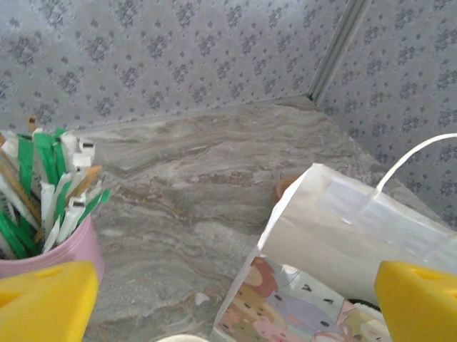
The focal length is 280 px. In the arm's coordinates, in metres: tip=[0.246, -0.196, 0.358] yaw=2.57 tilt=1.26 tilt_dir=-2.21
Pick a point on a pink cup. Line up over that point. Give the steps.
Pink cup: pixel (50, 256)
Where the gripper would land: below the image
Error right in the image ≈ -0.143 m
Error up in the image ≈ 0.092 m
Image right, in the arm's axes = (cos(yaw), sin(yaw)) = (cos(2.57), sin(2.57)) = (-0.841, 0.541)
Image up, in the arm's axes = (-sin(yaw), cos(yaw)) = (-0.541, -0.841)
Move = error right × image right + error up × image up = -0.143 × (-0.841, 0.541) + 0.092 × (-0.541, -0.841) = (0.070, -0.155) m
Target = tip + move = (0.246, -0.196) + (0.070, -0.155) = (0.316, -0.351) m
Length of the move = √(0.070² + (-0.155)²) = 0.170 m
Lined up already (within 0.02 m)? 0.170 ≥ 0.02, so no
